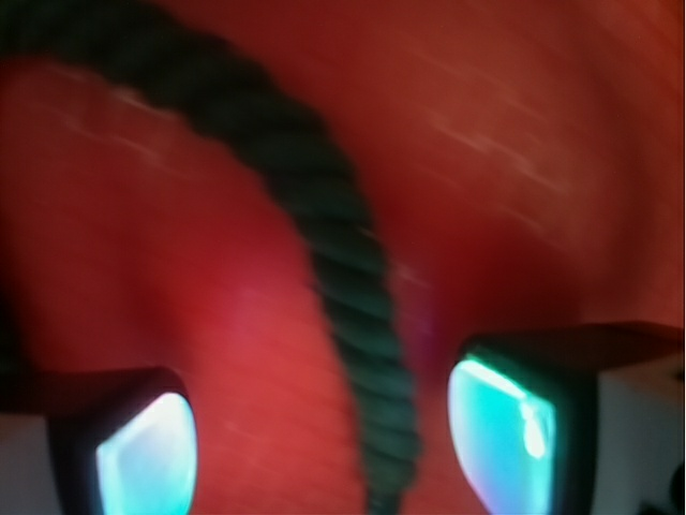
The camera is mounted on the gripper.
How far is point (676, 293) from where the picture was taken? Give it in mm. Roughly 65 millimeters.
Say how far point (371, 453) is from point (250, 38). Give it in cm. Best guess: 8.6 centimeters.
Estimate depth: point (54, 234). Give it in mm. It's 68 millimeters away.
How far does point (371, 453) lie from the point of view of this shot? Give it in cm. Around 7.8 centimeters.
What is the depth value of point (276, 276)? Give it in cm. Its depth is about 6.8 centimeters.
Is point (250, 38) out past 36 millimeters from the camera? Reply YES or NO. YES.
